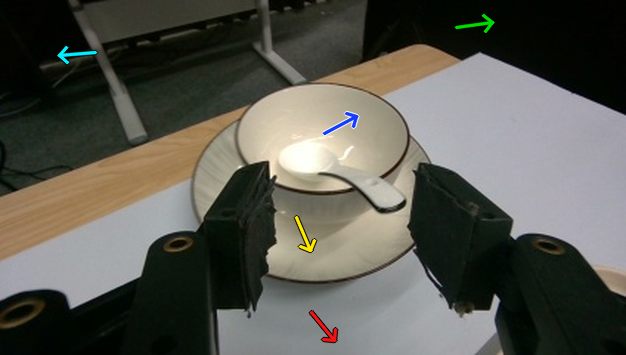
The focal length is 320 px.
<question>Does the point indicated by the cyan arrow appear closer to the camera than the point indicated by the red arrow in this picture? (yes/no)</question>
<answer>No.</answer>
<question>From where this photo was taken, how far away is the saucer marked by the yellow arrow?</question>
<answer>21.8 cm.</answer>
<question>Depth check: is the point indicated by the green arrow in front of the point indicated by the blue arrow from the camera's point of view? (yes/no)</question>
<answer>No.</answer>
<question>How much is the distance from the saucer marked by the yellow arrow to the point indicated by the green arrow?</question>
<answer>101.0 cm.</answer>
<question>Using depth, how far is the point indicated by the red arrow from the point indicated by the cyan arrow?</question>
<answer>204.3 cm.</answer>
